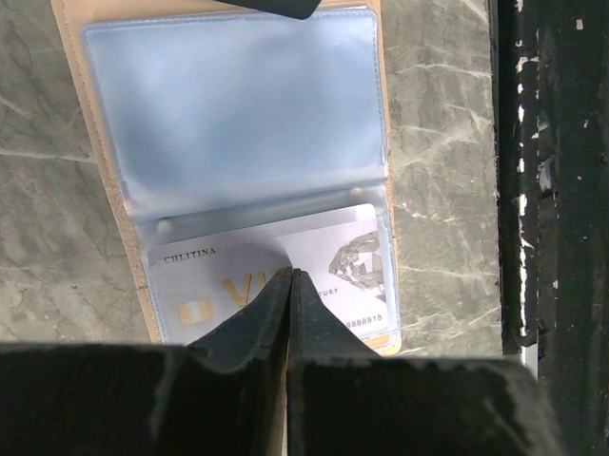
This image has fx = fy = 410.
Less than 300 millimeters from the camera: is that where the spot at [476, 215] is? Answer yes or no. yes
Measure how far the spot at [430, 131] and the spot at [41, 234] are from each other. In millimeters, please. roughly 151 millimeters
Quick one: depth of the spot at [228, 76] (millimeters)? roughly 137 millimeters
So is the spot at [377, 341] further from the camera than 300 millimeters, would you say? Answer yes or no. no
